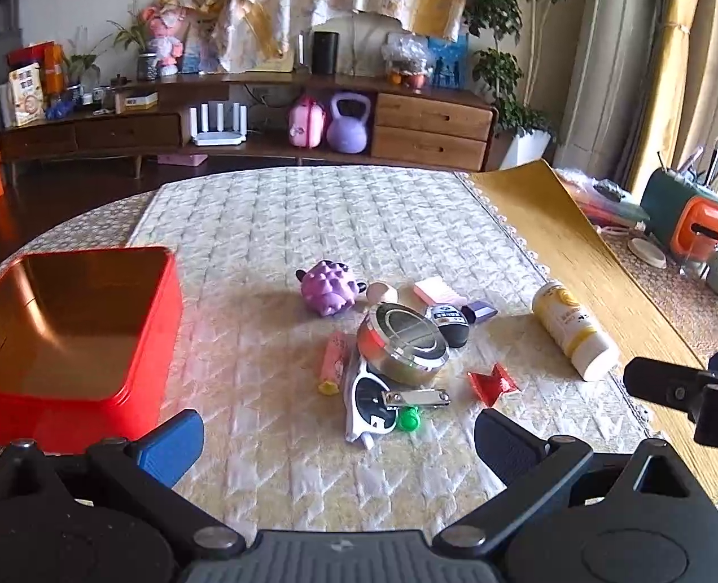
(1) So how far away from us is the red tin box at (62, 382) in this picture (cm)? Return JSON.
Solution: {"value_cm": 28.7}
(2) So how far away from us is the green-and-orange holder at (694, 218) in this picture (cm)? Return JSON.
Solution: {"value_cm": 58.0}
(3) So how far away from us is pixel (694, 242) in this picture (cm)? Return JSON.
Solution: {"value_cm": 58.6}
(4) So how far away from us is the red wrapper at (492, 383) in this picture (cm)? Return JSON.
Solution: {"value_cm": 32.0}
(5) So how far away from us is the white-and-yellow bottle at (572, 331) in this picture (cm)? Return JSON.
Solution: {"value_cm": 36.5}
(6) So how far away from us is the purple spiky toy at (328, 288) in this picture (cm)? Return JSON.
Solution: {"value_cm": 37.1}
